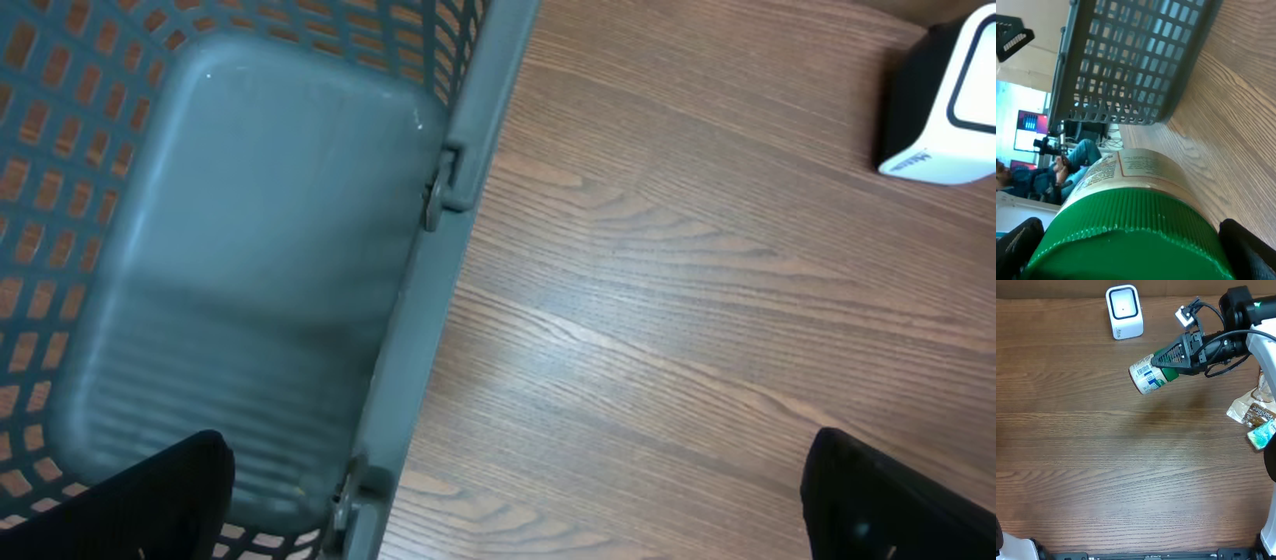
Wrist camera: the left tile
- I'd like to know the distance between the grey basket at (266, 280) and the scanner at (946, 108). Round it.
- 0.56 m
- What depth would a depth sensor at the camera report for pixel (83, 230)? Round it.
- 0.36 m
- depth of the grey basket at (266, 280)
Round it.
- 0.40 m
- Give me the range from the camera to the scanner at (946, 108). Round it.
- 0.40 m
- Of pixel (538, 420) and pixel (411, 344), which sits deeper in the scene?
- pixel (538, 420)
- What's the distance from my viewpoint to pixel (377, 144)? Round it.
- 0.41 m
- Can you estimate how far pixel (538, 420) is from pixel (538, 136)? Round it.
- 0.24 m
